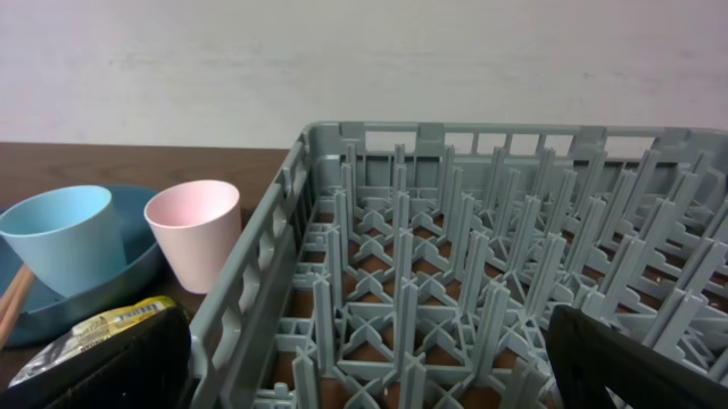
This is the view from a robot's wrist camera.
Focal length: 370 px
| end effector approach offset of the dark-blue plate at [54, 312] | 13.1cm |
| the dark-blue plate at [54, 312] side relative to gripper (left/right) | left |
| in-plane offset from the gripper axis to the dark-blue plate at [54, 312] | 22.0cm left, then 10.9cm down |
